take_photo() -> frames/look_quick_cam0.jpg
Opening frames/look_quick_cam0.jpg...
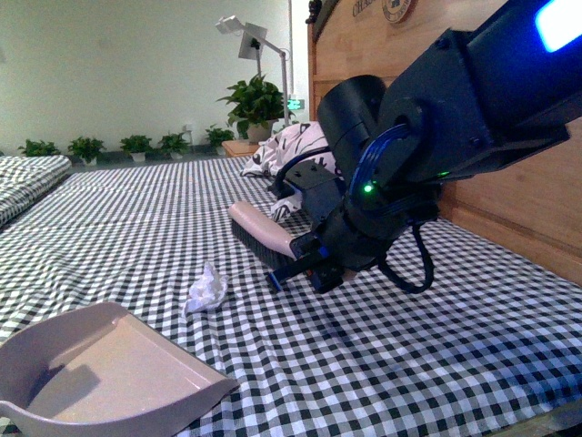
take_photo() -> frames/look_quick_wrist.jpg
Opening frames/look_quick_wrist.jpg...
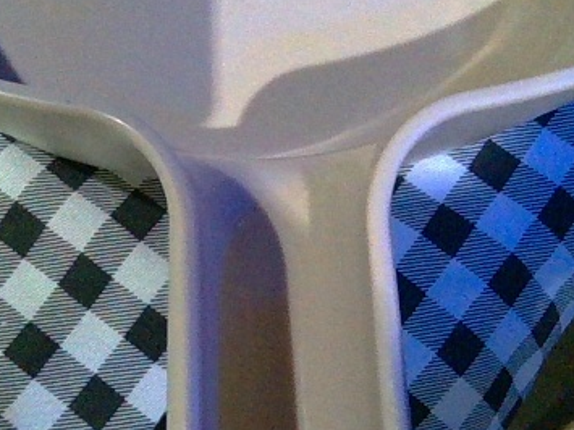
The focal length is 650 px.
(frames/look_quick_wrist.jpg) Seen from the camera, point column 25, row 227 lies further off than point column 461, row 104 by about 6.1 centimetres.
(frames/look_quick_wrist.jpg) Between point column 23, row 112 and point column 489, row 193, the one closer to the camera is point column 23, row 112.
